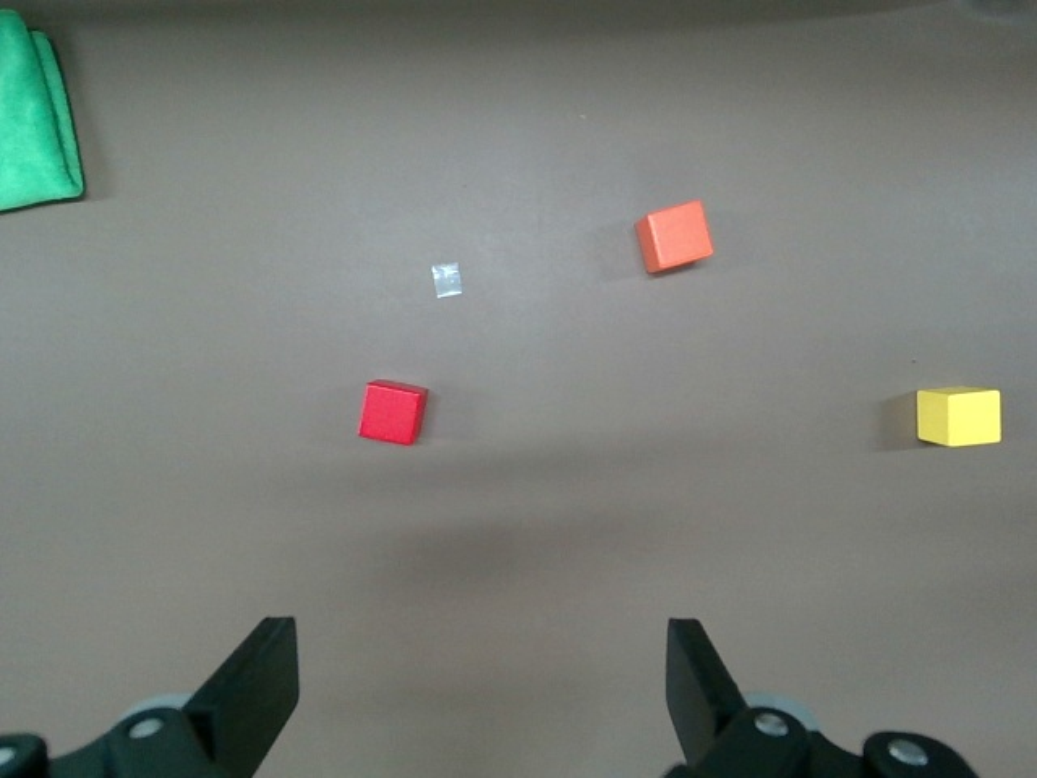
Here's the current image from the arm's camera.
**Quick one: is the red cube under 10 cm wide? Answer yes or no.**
Yes

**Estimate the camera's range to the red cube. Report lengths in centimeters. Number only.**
55

